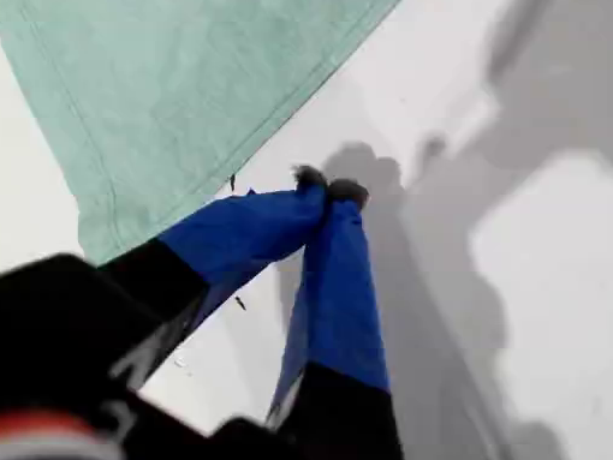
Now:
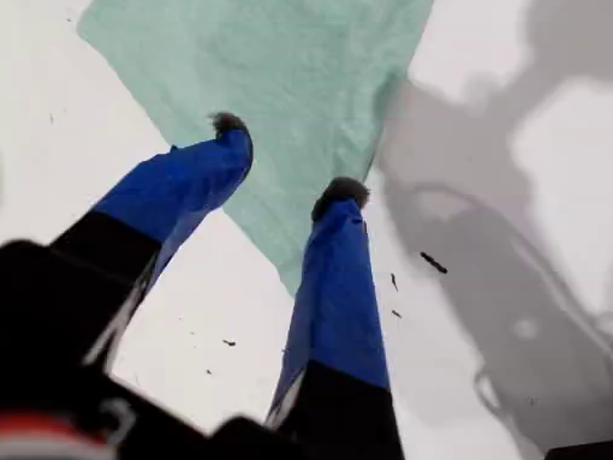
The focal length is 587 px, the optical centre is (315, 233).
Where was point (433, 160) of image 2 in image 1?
[316, 107]
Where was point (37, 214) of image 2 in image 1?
out of view
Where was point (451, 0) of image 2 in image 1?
out of view
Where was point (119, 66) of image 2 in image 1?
out of view
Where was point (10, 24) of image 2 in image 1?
out of view
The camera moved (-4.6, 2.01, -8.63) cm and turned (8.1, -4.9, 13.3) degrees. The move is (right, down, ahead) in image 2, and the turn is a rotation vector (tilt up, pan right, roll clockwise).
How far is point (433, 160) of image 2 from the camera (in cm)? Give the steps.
Same point in image 1: (316, 107)
Lens distortion: small
Without the rotation = (316, 107) rotated by (-8.1, 4.9, -13.3) degrees = (346, 188)
Disparity in x = 346 − 433 = -87 px
Pixels from centre = 346 − 315 = 31 px
Depth = (focal length × move right − pixels from centre × move ahead) / disparity = (587 × (-4.6) − 31 × (-8.63)) / (-87) = (-2700.2 − (-267.53)) / (-87) = -2432.67 / (-87) = 28.0 cm
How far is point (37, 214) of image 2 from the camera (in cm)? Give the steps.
Same point in image 1: out of view, so can't triangulate
Estimated depth ≈ 49.1 cm
